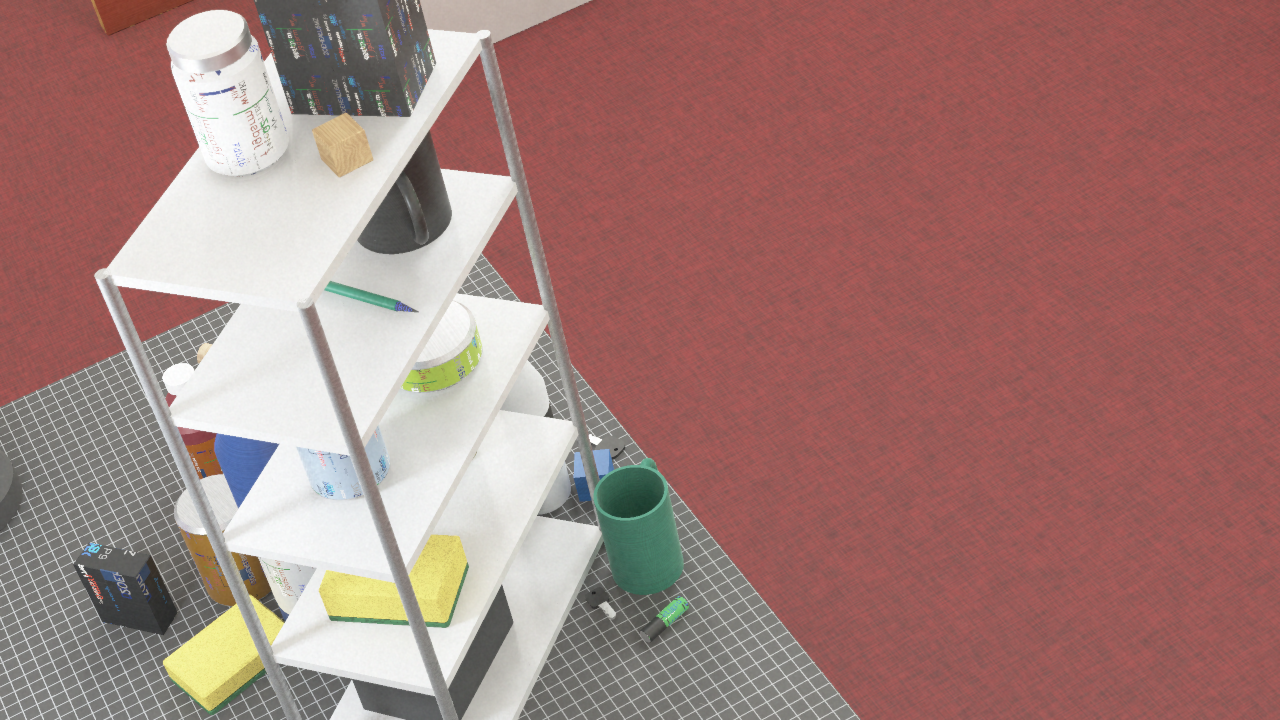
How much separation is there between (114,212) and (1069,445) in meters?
1.656

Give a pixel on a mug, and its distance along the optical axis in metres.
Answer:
[639,528], 1.925 metres

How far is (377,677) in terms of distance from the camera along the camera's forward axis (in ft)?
5.802

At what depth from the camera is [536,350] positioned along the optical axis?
2.245 metres

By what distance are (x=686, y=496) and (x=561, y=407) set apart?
2.720 ft

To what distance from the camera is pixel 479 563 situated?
184.1 cm

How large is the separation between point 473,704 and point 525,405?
0.893 ft

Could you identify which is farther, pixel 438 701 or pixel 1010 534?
pixel 1010 534

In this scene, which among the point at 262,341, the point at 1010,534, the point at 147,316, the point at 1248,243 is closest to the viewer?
the point at 262,341

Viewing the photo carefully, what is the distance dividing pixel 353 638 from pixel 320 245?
0.429 m

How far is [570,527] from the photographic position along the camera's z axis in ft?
6.715

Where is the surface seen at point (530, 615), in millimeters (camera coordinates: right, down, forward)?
(-99, 230, 1976)

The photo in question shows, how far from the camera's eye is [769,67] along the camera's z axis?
12.013 ft

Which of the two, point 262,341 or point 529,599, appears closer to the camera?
point 262,341

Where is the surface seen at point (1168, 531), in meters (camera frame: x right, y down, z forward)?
(0.677, 0.220, 2.809)

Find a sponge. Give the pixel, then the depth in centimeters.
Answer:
(221,658), 197.1 centimeters

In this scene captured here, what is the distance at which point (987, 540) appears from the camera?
2845 mm

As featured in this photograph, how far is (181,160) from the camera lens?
3.730 metres

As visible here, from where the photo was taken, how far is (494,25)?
3.811m
